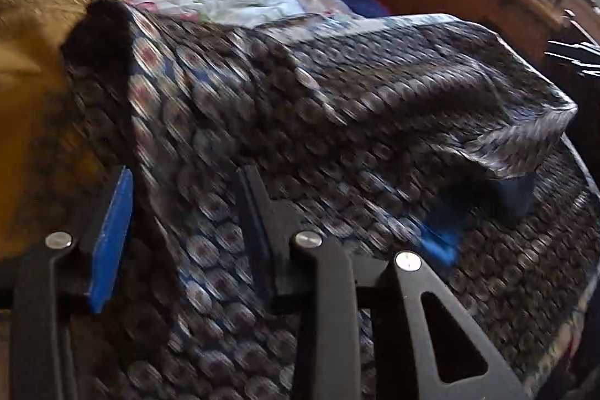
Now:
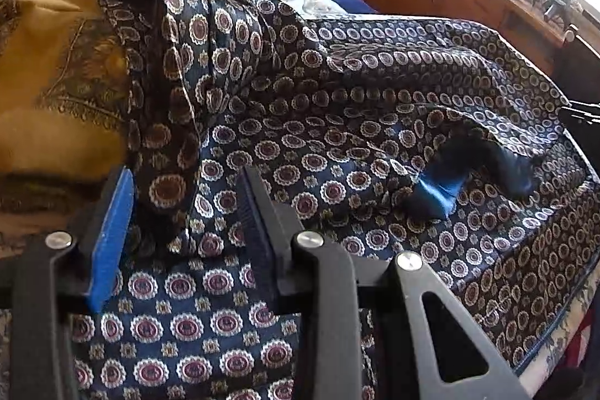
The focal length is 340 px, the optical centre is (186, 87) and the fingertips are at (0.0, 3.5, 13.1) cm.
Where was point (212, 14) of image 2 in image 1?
[195, 98]
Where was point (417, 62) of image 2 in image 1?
[419, 93]
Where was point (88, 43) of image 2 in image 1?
[54, 137]
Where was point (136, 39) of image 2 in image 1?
[108, 130]
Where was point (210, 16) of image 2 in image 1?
[192, 101]
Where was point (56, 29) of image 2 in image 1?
[20, 106]
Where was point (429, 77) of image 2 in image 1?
[431, 105]
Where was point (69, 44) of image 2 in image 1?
[36, 132]
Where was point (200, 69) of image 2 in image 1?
[185, 166]
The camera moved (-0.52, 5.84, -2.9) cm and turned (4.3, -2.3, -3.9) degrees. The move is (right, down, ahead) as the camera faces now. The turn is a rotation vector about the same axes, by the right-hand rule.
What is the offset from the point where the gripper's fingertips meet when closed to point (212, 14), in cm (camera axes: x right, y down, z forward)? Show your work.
Same point in image 1: (195, 98)
Lens distortion: small
Without the rotation = (195, 98) rotated by (-4.3, 2.3, 3.9) degrees = (207, 125)
Parallax in y = 125 - 14 = 111 px
Pixels from centre = 125 - 87 = 38 px
Depth = (focal length × move down - pixels from centre × move ahead) / parallax = (340 × 5.84 - 38 × (-2.9)) / 111 = (1985.6 - (-110.2)) / 111 = 2095.8 / 111 = 18.9 cm
Right of the camera = (x - centre x) × depth / focal length = (212 - 186) × 18.9 / 340 = 1.4 cm
Down from the camera = (y - centre y) × depth / focal length = (14 - 87) × 18.9 / 340 = -4.1 cm
From the fingertips = (right, down, depth) - fingertips = (1.4, -4.1, 18.9) - (0.0, 3.5, 13.1) = (1.4, -7.6, 5.8) cm
Is that point where the fingertips would close? no
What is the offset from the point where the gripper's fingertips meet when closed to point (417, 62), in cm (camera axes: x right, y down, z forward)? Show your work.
Same point in image 1: (419, 93)
Lens distortion: too large to triangulate
Estimated depth ≈ 25.6 cm
Right of the camera ≈ 21.1 cm
Down from the camera ≈ -2.3 cm
From the fingertips = (right, down, depth) - fingertips = (21.1, -2.3, 25.6) - (0.0, 3.5, 13.1) = (21.1, -5.8, 12.5) cm
Is that point where the fingertips would close? no
